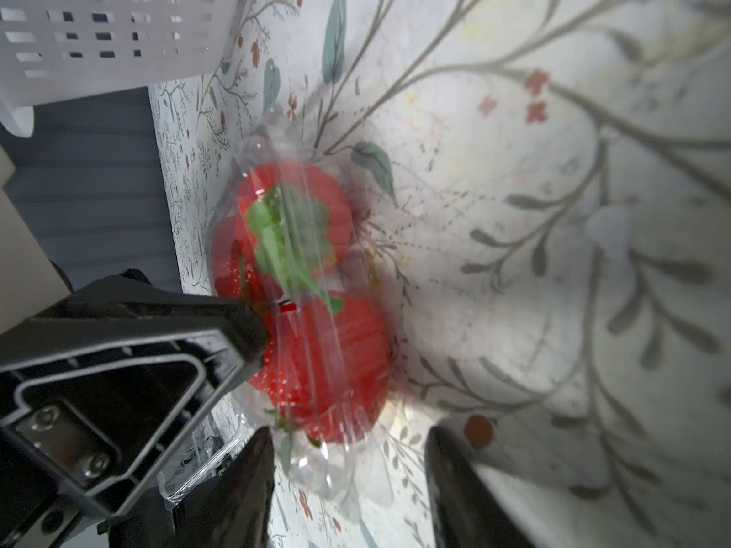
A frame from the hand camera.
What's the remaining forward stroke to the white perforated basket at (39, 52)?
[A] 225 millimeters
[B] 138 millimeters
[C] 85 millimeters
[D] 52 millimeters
C
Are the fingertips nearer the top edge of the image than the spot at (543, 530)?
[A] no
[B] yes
B
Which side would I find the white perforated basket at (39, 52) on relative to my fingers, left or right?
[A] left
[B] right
A
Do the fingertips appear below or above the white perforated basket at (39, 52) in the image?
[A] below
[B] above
A
